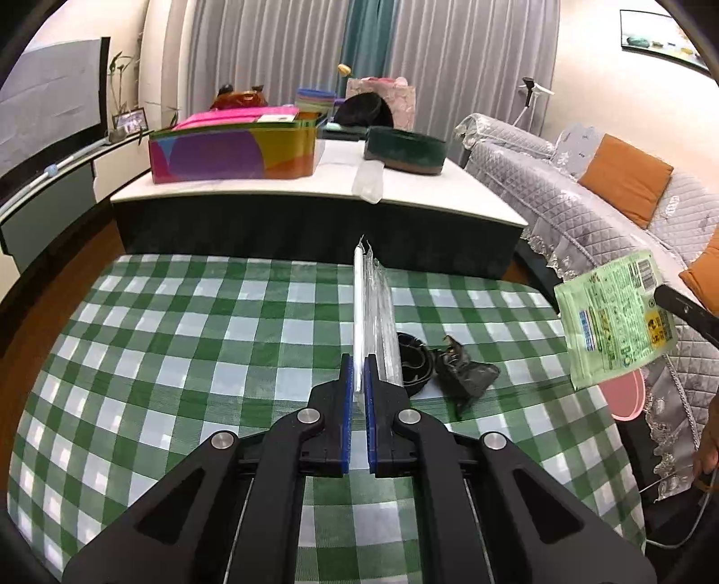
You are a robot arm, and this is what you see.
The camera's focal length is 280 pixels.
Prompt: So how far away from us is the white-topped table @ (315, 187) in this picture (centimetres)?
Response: Its depth is about 30.0 centimetres.

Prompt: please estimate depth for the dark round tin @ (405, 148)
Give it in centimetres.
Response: It's 38.2 centimetres away.

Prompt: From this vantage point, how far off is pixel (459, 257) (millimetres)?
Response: 350 millimetres.

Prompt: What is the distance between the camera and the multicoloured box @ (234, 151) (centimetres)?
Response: Approximately 27.9 centimetres.

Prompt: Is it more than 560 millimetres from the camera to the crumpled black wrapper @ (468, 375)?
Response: nope

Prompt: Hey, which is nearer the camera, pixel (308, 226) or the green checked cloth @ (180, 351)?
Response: That would be the green checked cloth @ (180, 351).

